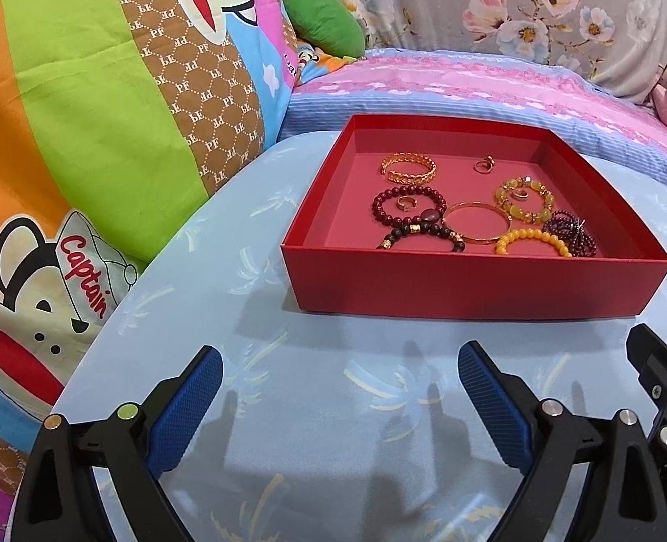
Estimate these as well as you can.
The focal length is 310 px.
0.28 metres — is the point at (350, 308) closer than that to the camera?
yes
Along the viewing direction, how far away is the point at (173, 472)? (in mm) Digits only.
114
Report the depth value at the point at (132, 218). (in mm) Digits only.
234
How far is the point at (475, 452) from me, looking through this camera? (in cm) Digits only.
11.2
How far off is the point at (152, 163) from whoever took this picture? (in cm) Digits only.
24.0
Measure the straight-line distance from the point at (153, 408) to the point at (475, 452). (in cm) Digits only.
13.0
